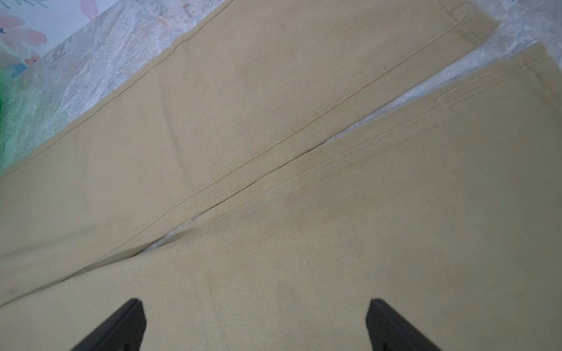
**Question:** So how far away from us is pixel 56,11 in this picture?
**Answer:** about 0.379 m

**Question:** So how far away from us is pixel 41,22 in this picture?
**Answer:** about 0.384 m

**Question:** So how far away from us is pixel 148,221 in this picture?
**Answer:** about 0.271 m

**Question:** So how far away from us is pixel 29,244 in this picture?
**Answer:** about 0.319 m

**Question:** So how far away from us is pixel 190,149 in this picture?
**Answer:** about 0.276 m

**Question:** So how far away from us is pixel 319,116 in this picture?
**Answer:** about 0.241 m

